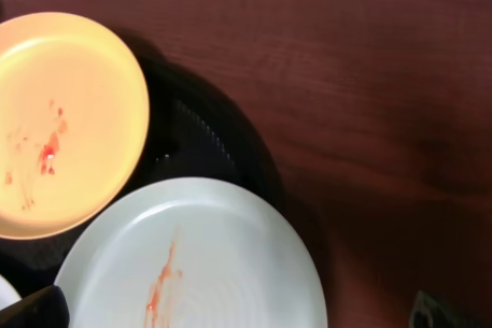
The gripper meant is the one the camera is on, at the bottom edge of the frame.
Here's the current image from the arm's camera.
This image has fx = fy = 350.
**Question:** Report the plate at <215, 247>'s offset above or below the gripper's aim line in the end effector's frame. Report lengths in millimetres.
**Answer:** Move 63 mm down.

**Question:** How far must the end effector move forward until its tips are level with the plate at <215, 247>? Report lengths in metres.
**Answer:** Around 0.130 m forward.

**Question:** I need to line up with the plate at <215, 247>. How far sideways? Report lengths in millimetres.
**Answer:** About 14 mm left.

